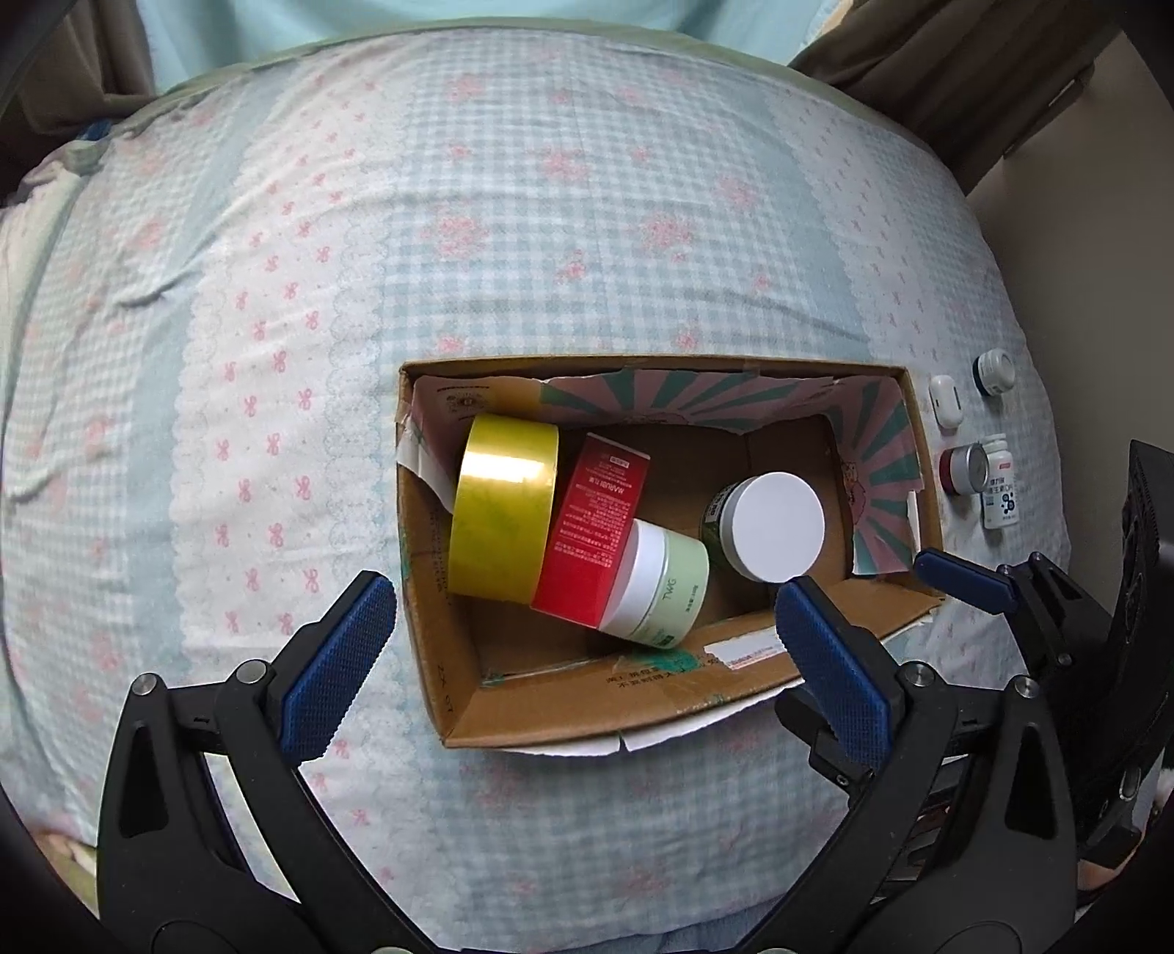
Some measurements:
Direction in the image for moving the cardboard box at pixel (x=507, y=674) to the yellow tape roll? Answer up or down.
Up
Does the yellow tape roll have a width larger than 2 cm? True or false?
True
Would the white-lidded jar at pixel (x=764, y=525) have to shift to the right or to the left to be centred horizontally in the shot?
Left
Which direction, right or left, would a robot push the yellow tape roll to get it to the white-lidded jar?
Right
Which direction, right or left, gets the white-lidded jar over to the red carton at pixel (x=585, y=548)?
Left
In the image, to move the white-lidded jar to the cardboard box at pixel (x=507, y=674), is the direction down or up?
Down
